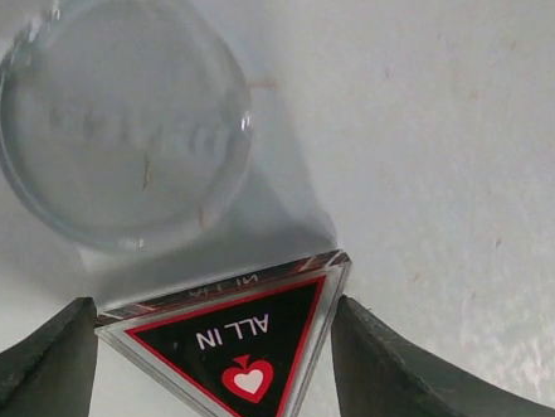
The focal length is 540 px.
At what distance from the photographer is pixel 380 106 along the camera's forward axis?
14.1 centimetres

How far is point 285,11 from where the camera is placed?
132 millimetres

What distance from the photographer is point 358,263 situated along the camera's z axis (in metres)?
0.153

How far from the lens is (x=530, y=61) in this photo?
14.2 cm

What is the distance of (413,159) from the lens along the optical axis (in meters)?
0.146

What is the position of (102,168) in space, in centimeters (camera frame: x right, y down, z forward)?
(-4.5, -1.0, 13.5)

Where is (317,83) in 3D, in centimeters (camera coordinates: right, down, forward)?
(1.0, -3.1, 13.8)

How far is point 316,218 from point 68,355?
0.249 feet

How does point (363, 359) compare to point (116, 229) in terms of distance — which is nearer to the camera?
point (363, 359)

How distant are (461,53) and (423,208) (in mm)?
40

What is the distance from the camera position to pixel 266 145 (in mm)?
140

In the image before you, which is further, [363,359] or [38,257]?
[38,257]

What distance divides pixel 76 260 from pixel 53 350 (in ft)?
0.159

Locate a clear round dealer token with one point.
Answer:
(122, 116)

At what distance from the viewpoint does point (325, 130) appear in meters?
0.141

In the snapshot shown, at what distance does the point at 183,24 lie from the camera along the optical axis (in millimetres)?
127

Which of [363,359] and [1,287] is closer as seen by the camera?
[363,359]

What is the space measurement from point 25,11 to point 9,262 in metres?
0.065
